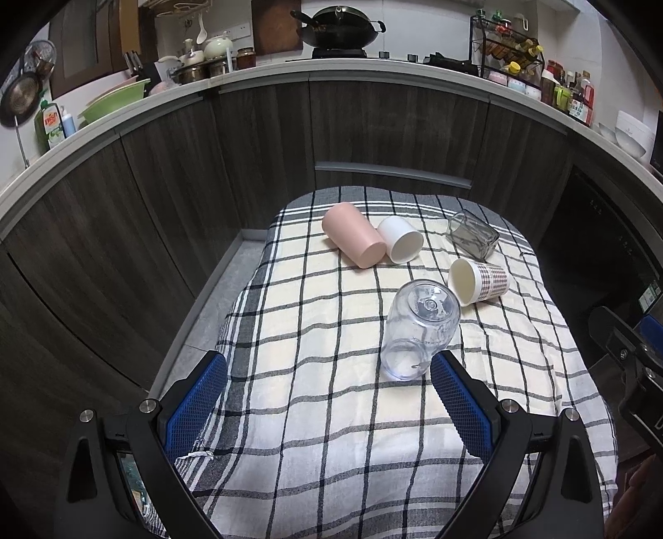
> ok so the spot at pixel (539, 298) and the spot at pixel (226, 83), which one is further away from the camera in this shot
Probably the spot at pixel (226, 83).
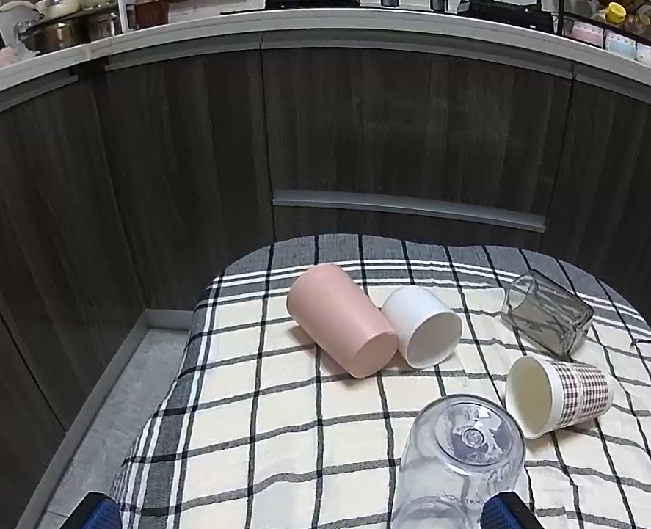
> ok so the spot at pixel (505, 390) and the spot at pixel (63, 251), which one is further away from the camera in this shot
Probably the spot at pixel (63, 251).
